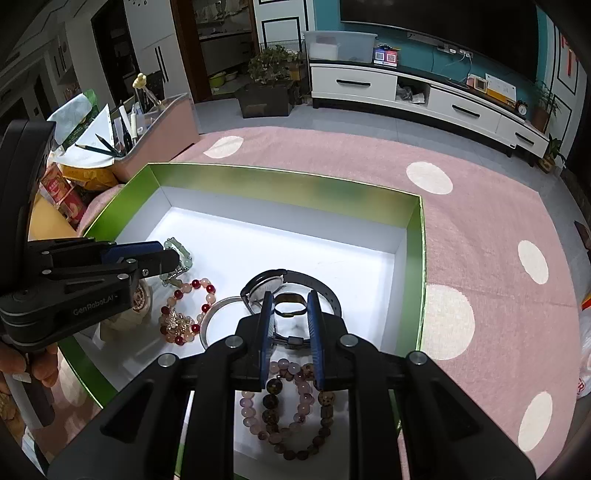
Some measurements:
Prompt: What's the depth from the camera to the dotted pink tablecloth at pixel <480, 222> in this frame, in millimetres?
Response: ~211 mm

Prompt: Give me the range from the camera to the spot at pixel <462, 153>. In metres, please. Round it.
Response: ~1.09 m

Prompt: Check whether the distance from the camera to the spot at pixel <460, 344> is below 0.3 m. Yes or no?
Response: Yes

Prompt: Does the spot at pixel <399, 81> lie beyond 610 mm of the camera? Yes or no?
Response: Yes

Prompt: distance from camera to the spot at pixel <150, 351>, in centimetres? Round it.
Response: ~16 cm

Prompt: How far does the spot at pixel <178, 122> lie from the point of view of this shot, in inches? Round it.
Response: ~13 in

